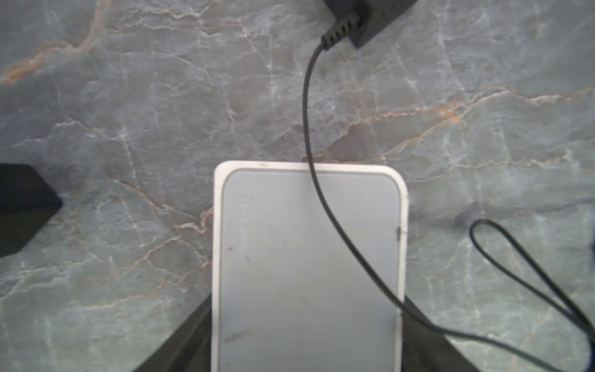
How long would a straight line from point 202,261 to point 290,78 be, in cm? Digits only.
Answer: 9.0
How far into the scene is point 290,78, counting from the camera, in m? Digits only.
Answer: 0.096
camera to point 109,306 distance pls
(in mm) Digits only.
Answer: 100
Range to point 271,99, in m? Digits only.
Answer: 0.096
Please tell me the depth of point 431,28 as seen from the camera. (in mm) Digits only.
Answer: 94
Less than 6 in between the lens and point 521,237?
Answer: yes
